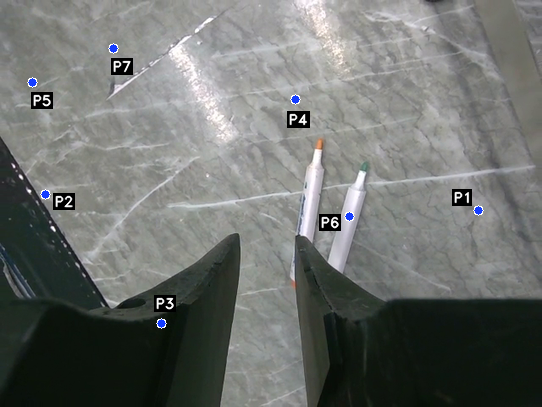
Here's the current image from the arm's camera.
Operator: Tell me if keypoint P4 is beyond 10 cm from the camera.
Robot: yes
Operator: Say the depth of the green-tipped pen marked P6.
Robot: approximately 23.9 cm
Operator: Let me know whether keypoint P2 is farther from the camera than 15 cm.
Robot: yes
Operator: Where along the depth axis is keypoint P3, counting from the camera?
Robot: approximately 5.6 cm
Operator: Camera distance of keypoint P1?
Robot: approximately 23.0 cm
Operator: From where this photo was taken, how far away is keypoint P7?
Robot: approximately 25.2 cm
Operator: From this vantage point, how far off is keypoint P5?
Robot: approximately 26.9 cm
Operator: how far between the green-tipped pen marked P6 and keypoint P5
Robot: approximately 27.5 cm
